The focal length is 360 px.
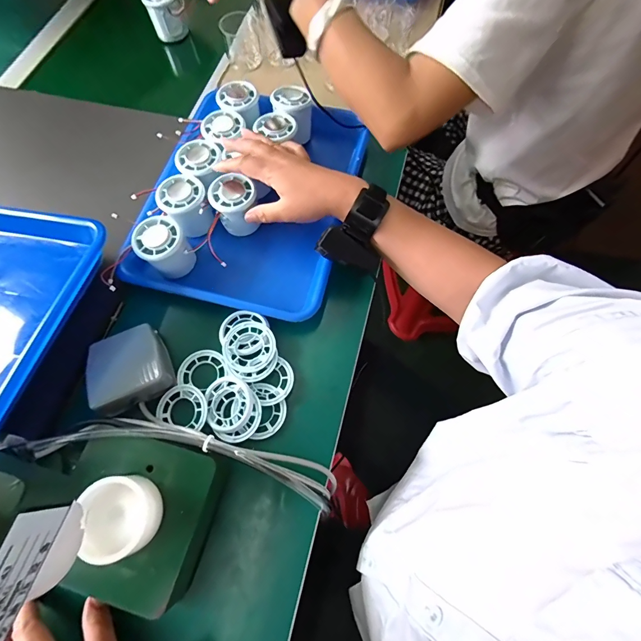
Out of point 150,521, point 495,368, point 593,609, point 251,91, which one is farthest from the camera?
point 251,91

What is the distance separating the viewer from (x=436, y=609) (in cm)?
25.0

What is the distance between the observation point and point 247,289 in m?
0.458

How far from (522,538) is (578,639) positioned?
80mm

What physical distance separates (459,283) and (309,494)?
0.258m

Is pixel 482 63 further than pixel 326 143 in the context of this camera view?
No

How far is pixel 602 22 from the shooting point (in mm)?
371

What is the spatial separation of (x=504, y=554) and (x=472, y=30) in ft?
1.470

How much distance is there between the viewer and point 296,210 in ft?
1.300

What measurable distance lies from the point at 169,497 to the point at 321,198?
12.80 inches

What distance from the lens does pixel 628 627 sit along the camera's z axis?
0.459ft

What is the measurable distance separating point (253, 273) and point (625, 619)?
1.387 ft

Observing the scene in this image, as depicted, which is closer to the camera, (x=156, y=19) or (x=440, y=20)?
(x=440, y=20)

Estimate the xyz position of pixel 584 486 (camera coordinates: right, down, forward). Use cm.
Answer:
(15.3, 9.6, 20.7)

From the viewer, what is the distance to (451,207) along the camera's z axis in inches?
27.20

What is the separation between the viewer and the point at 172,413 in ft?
1.255

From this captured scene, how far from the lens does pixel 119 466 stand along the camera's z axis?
325 mm

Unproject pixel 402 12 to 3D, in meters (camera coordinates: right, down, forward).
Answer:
(0.138, -0.520, 0.603)

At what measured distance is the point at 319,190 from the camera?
1.262ft

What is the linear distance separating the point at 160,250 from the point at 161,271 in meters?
0.037

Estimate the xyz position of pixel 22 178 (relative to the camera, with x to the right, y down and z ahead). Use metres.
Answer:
(-0.518, -0.247, 0.621)

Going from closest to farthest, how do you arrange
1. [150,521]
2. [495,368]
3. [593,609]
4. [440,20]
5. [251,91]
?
1. [593,609]
2. [150,521]
3. [495,368]
4. [440,20]
5. [251,91]

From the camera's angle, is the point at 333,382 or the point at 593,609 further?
the point at 333,382
